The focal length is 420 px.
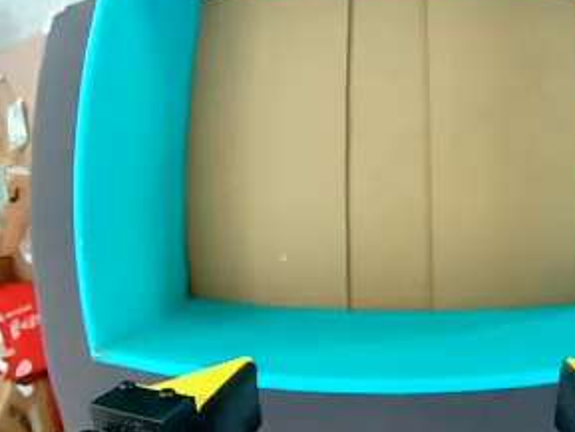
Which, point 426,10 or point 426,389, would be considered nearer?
point 426,389

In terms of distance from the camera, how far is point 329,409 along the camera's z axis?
13.61 inches

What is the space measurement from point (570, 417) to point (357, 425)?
0.956 ft

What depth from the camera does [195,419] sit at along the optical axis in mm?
81

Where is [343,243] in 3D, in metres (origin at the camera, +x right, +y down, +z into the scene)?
(0.044, 0.022, 0.332)

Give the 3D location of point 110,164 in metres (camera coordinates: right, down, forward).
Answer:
(-0.124, -0.033, 0.272)

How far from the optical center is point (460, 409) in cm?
31.4

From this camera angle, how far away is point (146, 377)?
15.62 inches

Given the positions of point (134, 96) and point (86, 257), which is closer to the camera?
point (86, 257)

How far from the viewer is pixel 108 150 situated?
0.269 meters

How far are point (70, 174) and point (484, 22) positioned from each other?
43.3 centimetres

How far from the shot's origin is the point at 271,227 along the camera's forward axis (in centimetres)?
34.9

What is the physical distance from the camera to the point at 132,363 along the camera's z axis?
238 millimetres

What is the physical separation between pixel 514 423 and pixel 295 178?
0.287 metres

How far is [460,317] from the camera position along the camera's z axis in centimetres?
29.0

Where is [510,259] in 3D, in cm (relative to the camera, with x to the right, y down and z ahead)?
(17.3, 3.6, 29.6)

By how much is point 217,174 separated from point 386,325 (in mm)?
188

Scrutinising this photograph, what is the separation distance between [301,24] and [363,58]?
0.064 m

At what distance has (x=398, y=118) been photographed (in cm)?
31.8

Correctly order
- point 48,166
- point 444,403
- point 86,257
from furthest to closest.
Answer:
point 48,166 → point 444,403 → point 86,257

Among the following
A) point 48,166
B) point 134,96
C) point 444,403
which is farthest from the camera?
point 48,166

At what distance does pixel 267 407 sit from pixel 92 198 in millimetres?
236
